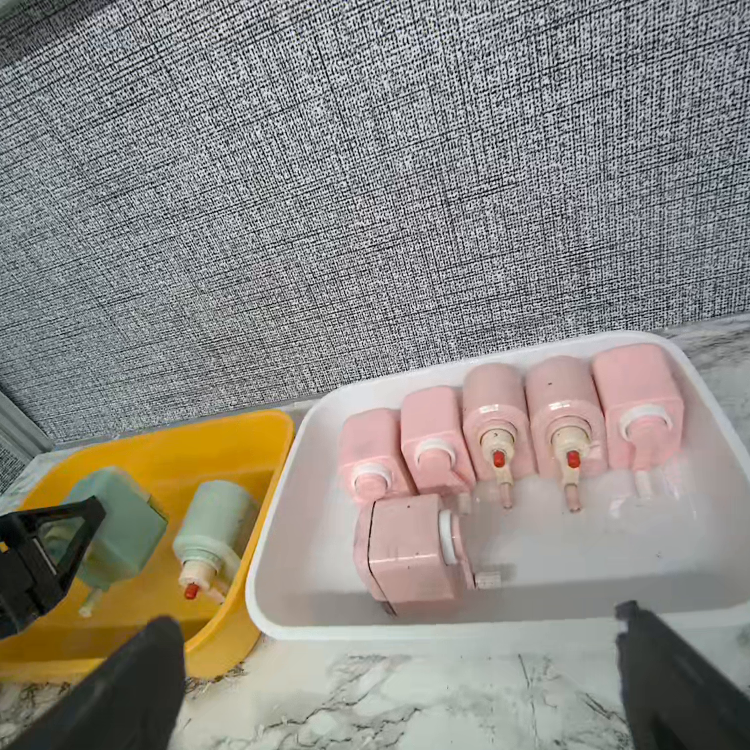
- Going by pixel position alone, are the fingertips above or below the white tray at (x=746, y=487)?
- below
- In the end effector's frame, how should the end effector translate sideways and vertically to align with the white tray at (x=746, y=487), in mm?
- 214 millimetres right / 87 millimetres down
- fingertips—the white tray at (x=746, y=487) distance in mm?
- 283 millimetres
